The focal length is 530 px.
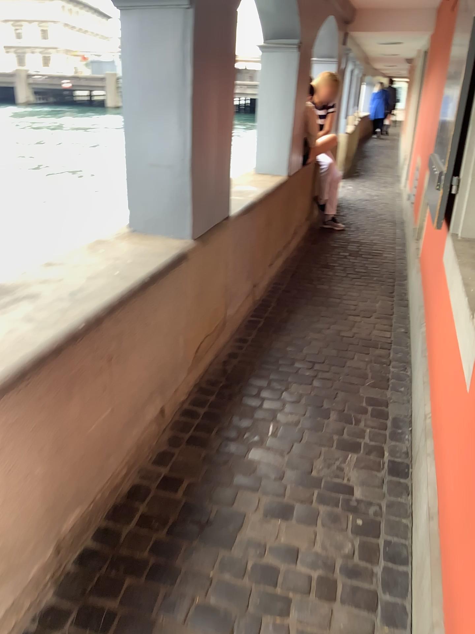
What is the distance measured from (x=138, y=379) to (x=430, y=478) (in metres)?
1.01

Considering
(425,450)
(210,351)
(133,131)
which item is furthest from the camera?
(210,351)

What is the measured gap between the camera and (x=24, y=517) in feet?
4.32

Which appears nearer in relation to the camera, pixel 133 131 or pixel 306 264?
pixel 133 131

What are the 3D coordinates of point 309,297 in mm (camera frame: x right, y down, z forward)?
(514, -91, 3725)

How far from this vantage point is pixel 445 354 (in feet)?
6.49

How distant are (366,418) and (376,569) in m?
0.82

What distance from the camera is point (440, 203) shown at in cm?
217

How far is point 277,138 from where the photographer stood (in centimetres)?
409

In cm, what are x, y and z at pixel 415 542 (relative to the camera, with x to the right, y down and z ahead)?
(51, 66, 150)

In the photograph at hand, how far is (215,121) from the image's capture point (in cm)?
230

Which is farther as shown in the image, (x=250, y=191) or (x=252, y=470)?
(x=250, y=191)

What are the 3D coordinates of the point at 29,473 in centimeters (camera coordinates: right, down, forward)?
(-52, 41, 132)

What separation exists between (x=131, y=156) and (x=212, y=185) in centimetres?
39

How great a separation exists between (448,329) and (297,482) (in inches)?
33.7

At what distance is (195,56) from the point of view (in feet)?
6.95

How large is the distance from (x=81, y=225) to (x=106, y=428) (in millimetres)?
897

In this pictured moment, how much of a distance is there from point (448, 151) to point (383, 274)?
6.73 feet

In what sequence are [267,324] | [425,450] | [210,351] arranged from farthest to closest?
1. [267,324]
2. [210,351]
3. [425,450]

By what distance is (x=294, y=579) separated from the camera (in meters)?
1.53

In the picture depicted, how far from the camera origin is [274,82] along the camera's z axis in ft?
12.9

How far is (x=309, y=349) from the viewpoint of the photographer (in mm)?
2963

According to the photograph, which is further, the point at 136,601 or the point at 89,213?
the point at 89,213
